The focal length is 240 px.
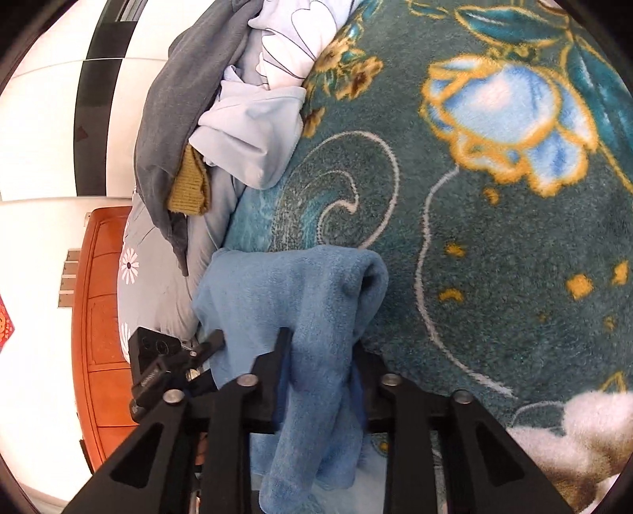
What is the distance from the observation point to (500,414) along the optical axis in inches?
2.50

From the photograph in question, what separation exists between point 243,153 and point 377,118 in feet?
0.34

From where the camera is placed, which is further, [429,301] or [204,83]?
[204,83]

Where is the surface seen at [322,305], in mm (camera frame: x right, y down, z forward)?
(3, 15, 105)

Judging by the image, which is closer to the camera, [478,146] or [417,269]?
[478,146]

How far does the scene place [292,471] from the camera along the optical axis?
0.10 metres

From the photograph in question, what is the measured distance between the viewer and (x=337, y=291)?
10.4 cm

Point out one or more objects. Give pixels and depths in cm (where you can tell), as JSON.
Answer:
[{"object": "orange wooden headboard", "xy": [99, 316]}, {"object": "teal floral blanket", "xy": [495, 245], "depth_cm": 7.2}]

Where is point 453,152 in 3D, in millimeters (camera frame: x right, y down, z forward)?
(58, -50, 82)

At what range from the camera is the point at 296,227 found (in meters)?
0.18

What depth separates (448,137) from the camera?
83 millimetres

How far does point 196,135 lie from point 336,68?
0.15 metres

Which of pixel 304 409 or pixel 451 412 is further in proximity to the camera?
pixel 304 409

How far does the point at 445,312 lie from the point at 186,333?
561mm

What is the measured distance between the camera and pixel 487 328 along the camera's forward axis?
0.07 metres

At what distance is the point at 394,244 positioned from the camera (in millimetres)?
111

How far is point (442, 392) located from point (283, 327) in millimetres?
84

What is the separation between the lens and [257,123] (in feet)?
0.51
